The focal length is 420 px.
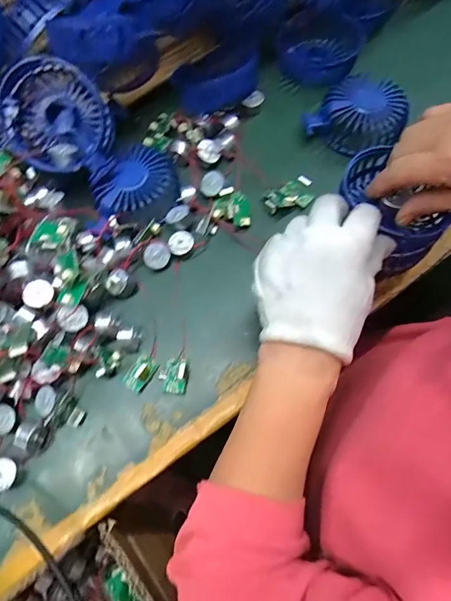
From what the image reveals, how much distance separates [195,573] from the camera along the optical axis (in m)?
0.265

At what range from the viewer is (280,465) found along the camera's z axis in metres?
0.263

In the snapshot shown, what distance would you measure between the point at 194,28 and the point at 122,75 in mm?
110

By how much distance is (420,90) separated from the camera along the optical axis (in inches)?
26.28

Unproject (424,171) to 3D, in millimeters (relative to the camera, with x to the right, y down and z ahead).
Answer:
(133, -87, 279)

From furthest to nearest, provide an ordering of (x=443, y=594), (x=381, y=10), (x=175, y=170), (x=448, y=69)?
(x=448, y=69), (x=381, y=10), (x=175, y=170), (x=443, y=594)

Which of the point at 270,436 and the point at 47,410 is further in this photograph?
the point at 47,410

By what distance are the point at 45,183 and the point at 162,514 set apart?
0.697 metres

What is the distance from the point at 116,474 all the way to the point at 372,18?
53.8 centimetres

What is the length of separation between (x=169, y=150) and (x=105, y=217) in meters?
0.094

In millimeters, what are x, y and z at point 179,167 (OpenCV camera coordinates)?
(-47, -135, 425)

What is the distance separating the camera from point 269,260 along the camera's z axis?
27.0cm

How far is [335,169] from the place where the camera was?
0.429 m

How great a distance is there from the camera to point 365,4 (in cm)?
46.0

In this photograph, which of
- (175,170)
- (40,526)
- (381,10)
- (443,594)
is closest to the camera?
(443,594)

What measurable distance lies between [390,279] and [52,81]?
355mm

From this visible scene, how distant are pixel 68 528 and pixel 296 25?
55.1 cm

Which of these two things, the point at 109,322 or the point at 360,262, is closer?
the point at 360,262

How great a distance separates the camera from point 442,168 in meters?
0.272

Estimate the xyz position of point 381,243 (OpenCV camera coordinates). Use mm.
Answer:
(112, -41, 301)

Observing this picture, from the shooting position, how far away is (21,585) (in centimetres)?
29.9

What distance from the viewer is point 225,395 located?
351 millimetres

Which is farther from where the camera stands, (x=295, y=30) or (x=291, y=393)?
(x=295, y=30)
